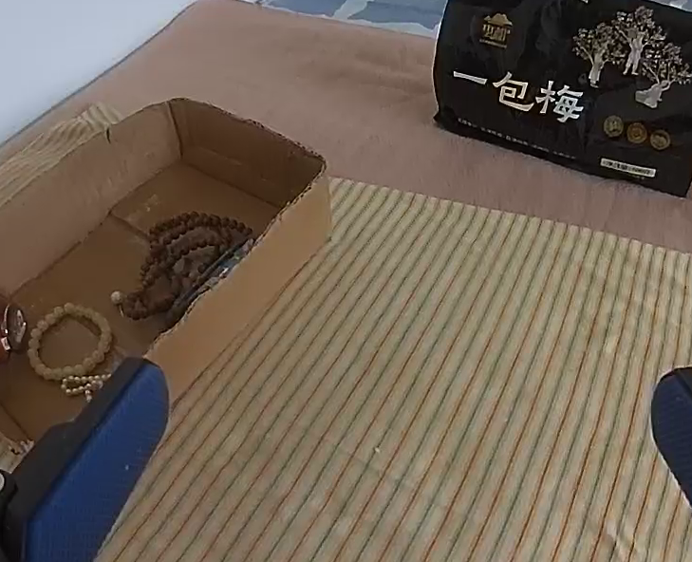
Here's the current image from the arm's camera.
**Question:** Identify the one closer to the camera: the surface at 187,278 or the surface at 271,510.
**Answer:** The surface at 271,510.

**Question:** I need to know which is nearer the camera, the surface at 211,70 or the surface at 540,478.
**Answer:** The surface at 540,478.

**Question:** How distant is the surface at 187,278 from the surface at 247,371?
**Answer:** 3.1 in.

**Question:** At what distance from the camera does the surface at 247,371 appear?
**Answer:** 13.4 in.

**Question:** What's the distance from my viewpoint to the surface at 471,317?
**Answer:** 14.1 in.

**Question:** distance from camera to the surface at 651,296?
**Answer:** 13.9 in.

